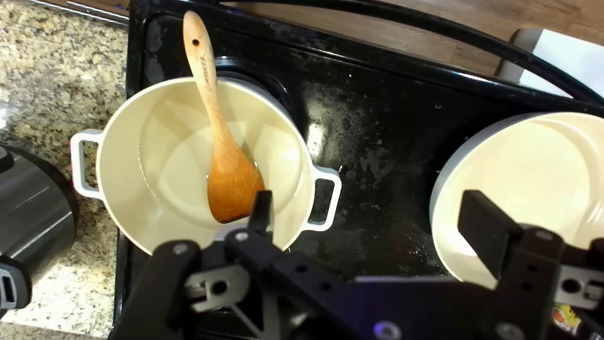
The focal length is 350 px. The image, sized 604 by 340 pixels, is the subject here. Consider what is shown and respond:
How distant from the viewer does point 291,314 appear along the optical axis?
0.10m

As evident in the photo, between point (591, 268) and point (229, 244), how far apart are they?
116mm

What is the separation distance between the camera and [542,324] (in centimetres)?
7.1

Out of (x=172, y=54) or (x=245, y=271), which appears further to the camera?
(x=172, y=54)

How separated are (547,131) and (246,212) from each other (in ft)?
1.43

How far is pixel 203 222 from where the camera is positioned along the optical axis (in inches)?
19.83

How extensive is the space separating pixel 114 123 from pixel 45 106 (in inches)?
10.03

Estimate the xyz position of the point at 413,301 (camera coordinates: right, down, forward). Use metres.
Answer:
(0.028, 0.033, 0.089)

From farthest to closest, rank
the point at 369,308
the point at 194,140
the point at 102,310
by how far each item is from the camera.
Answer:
1. the point at 102,310
2. the point at 194,140
3. the point at 369,308

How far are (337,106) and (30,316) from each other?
0.71 m

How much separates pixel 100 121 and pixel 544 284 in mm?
597

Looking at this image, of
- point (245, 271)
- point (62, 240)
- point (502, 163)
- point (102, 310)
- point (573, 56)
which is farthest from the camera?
point (573, 56)

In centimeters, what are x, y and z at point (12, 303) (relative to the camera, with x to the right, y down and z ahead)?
(-36.0, 16.4, 42.8)

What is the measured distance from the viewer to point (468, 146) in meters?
0.46

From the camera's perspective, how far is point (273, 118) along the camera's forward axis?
1.474 feet

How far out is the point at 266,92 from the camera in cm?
44.3

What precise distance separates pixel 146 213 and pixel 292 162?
0.20m

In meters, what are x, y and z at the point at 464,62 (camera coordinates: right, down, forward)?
(0.626, -0.422, 1.350)

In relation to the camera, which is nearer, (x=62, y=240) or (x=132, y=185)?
(x=132, y=185)

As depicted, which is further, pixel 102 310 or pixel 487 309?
pixel 102 310

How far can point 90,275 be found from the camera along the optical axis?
638 mm

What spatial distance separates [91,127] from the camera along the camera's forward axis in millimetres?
541

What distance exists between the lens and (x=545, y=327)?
0.232 feet
